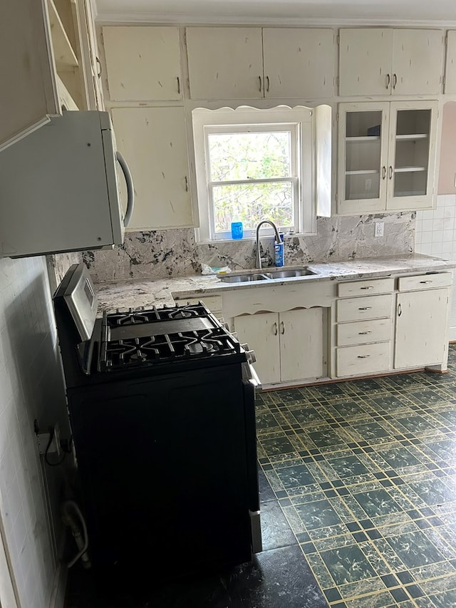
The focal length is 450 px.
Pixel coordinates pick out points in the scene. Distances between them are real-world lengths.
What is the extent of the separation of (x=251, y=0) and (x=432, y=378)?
9.79ft

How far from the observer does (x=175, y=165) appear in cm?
315

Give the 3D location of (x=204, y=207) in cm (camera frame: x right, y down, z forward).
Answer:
(-19, -78, 367)

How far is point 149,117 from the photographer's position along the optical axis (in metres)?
3.04

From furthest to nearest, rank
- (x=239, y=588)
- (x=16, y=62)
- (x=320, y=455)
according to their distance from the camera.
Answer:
1. (x=320, y=455)
2. (x=239, y=588)
3. (x=16, y=62)

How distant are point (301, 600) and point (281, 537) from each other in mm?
333

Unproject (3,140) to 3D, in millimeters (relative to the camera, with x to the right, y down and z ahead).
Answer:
(-519, -377, 1047)

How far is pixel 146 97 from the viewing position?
301 centimetres

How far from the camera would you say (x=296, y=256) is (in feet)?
12.6

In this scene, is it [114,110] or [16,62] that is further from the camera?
[114,110]

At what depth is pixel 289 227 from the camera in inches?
153

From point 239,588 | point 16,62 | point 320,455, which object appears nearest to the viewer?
point 16,62

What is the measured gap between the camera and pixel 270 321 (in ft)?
10.9

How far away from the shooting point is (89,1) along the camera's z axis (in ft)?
7.56

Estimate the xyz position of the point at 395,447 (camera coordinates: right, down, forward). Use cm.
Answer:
(98, 85, 267)

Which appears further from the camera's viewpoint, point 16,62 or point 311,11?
point 311,11

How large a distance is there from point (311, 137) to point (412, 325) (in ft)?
5.65

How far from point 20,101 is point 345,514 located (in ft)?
6.90

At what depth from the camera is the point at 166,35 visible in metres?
2.96

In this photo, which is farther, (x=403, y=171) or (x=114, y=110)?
(x=403, y=171)

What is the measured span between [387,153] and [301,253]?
1.01m

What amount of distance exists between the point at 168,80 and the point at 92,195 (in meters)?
2.01

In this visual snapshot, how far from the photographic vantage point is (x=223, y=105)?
3109 mm
